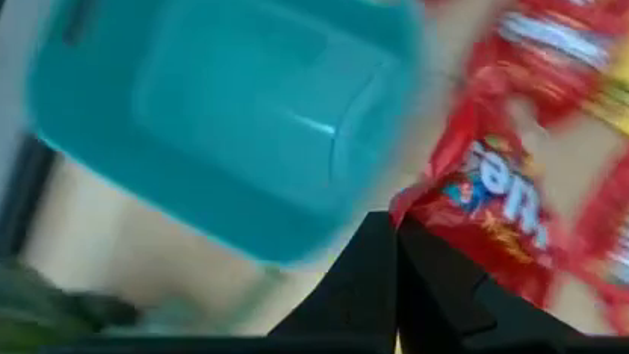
Seen from the camera, the surface at (198, 82) lies at a depth of 0.333 meters.
Looking through the camera, the surface at (186, 59) is about 0.335 meters away.
Of the surface at (617, 191) and the surface at (256, 17), the shallower in depth is the surface at (617, 191).
The surface at (617, 191) and the surface at (132, 177) sit about 0.265 meters from each other.
